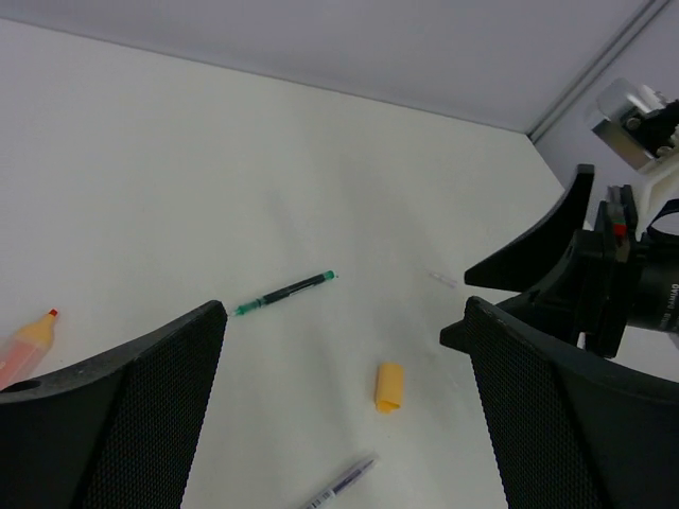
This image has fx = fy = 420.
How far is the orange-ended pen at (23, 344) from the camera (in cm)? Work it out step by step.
Real size ≈ 2.5 cm
Edges: (13, 334), (38, 360)
Apparent size = sqrt((38 - 13)^2 + (360 - 334)^2) = 36 px
Distance from the camera = focal length * real size / apparent size = 420 * 2.5 / 36 = 29.2 cm
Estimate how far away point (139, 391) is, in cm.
8.9
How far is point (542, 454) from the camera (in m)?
0.089
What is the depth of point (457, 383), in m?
0.432
